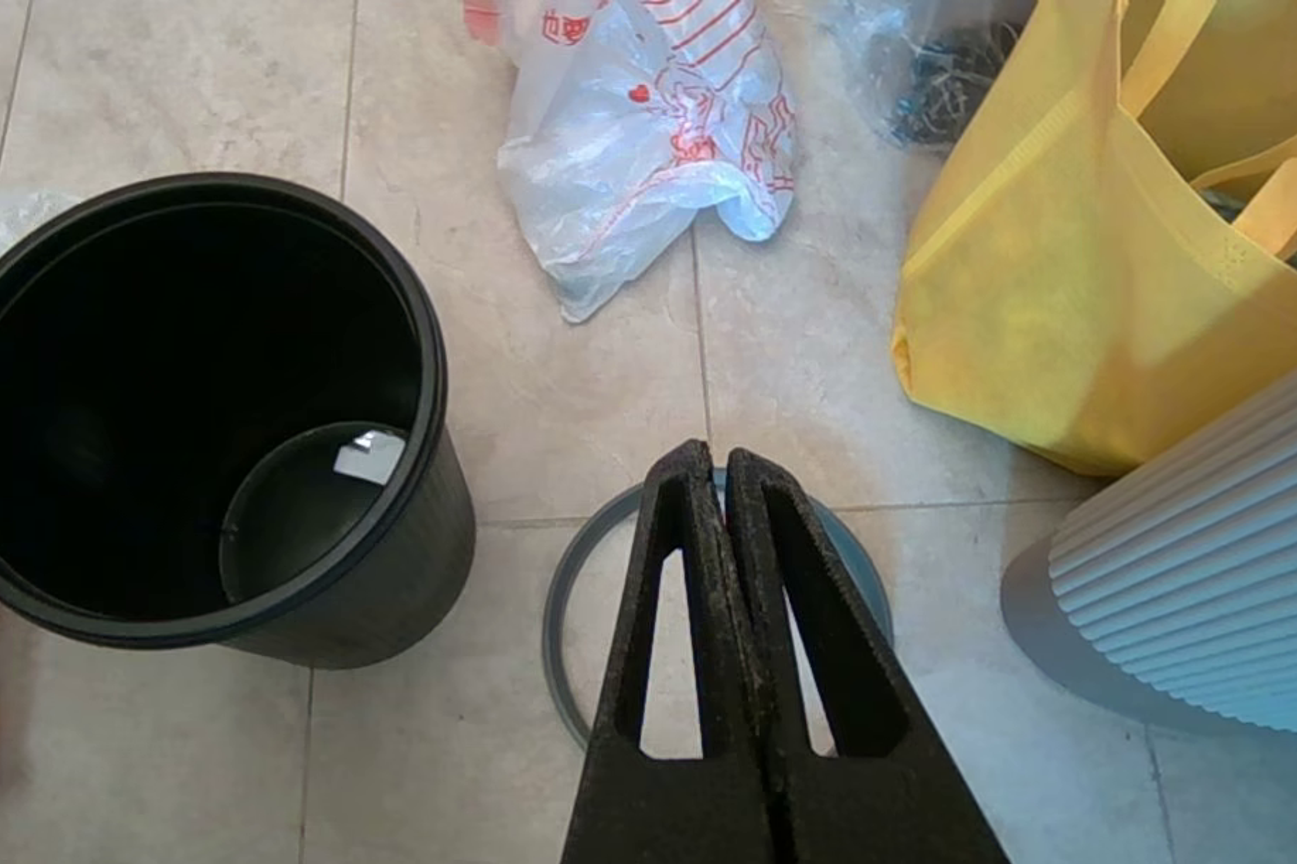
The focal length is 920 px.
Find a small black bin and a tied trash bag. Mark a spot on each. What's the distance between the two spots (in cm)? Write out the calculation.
Small black bin: at (190, 348), depth ≈ 59.1 cm
Tied trash bag: at (649, 115), depth ≈ 70.7 cm
Difference in the image plane ≈ 36.0 cm
Depth difference = 70.7 − 59.1 = 11.6 cm
Straight-line distance = √(difference in the image plane² + depth difference²) = √(36.0² + 11.6²) = 37.8 cm
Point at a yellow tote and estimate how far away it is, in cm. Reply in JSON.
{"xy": [1102, 308], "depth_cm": 56.1}
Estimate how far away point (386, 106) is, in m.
0.821
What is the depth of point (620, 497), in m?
0.706
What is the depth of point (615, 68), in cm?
67.5
